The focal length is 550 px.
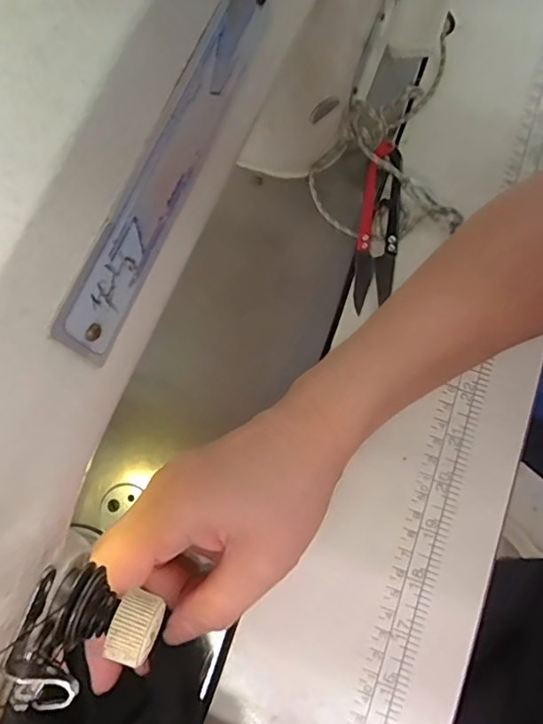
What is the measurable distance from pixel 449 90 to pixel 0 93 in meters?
0.333

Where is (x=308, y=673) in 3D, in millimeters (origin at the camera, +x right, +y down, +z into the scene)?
(18, 156, 275)

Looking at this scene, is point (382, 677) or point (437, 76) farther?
point (437, 76)

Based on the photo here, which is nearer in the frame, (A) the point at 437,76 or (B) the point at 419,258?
(B) the point at 419,258

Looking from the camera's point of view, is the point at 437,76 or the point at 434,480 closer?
the point at 434,480

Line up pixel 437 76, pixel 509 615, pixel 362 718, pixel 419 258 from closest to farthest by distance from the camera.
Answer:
1. pixel 362 718
2. pixel 419 258
3. pixel 437 76
4. pixel 509 615

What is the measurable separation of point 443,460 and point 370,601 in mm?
82

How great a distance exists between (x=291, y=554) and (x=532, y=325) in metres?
0.165

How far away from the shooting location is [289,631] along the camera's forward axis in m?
0.279

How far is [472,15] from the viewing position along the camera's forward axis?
14.23 inches

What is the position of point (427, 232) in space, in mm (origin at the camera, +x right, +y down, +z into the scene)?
(93, -77, 327)

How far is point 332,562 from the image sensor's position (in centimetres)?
28.5

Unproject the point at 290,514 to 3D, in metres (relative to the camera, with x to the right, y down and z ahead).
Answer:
(0.008, 0.064, 0.233)

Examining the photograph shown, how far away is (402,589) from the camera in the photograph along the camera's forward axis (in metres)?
0.281

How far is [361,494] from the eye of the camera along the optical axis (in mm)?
293

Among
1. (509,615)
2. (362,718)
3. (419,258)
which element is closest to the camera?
(362,718)

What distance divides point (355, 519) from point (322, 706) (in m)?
0.091

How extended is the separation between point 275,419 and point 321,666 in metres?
0.131

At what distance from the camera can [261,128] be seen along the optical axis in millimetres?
314

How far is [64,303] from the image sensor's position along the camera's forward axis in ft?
0.355

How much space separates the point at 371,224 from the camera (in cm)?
32.5

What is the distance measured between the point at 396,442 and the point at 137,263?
213 millimetres

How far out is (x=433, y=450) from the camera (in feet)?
0.978
